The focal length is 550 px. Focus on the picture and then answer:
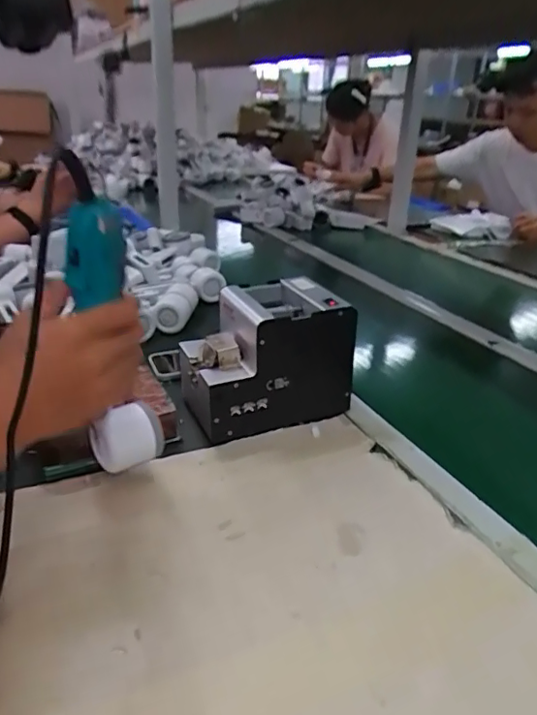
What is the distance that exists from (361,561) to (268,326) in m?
0.250

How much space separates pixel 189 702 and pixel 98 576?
0.132 metres

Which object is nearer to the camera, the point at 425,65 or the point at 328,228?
the point at 425,65

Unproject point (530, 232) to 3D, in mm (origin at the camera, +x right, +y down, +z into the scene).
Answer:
(696, -333, 1473)

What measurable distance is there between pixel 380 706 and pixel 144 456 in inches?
11.33

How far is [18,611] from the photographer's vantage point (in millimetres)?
417

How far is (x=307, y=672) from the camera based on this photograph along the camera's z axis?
15.38 inches

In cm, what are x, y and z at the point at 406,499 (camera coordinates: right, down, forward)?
(13.4, 13.8, 54.0)

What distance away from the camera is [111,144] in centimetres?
201.2

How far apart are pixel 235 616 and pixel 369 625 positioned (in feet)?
0.342

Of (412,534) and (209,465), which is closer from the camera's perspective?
(412,534)

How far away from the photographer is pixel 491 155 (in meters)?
1.541

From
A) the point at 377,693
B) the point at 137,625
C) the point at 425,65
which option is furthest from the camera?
the point at 425,65

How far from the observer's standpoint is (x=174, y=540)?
49.4cm

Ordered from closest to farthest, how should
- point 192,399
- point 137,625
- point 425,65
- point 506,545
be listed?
point 137,625 < point 506,545 < point 192,399 < point 425,65

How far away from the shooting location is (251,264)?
169.0 cm

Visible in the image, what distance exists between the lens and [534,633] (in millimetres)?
408

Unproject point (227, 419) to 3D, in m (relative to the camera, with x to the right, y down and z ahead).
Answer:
(-0.046, 0.069, 0.619)

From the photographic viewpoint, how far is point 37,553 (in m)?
0.480

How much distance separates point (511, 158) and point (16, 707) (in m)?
1.637

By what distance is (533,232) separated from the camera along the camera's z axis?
1474mm

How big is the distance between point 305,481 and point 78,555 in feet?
0.755

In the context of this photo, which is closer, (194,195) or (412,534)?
(412,534)
